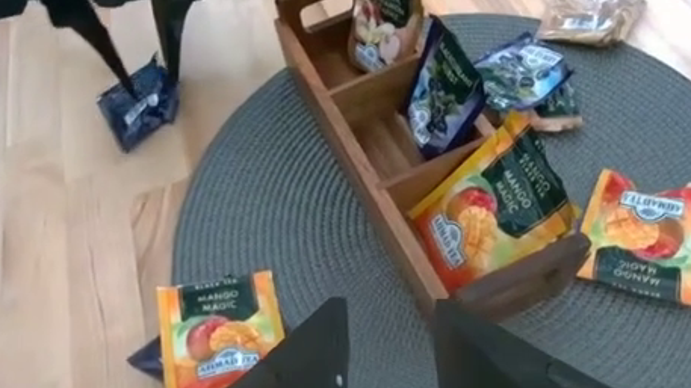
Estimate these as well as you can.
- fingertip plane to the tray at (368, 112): 23 cm
